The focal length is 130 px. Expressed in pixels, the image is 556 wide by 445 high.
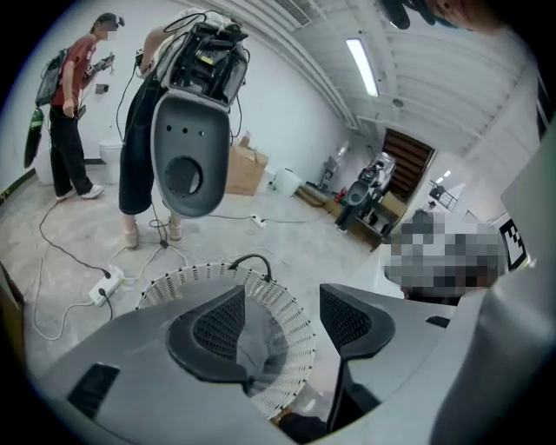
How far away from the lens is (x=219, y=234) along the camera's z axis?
41.09 inches

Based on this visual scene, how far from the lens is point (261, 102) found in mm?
1825

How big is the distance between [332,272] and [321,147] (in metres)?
3.515

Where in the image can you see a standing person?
(75, 114)

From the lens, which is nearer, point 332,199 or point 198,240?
point 198,240

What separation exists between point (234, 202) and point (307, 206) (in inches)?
70.95

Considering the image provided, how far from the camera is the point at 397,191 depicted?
3310 millimetres

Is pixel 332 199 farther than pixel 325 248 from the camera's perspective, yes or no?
Yes

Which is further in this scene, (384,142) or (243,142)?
(384,142)

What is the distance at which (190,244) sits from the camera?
2.696 ft

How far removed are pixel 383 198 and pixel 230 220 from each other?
3.018 meters

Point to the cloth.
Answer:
(253, 343)

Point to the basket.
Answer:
(291,308)

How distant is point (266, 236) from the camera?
1320 millimetres

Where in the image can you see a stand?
(188,156)

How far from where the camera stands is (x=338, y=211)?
10.518ft

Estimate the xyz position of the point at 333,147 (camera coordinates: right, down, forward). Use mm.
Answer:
(1622, -2429, 3781)

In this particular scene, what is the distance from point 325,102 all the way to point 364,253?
3631mm

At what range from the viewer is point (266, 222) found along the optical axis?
1.547 m

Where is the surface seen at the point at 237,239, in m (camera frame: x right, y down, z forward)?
(-0.393, 0.150, 1.096)

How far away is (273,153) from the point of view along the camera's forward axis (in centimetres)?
265.8
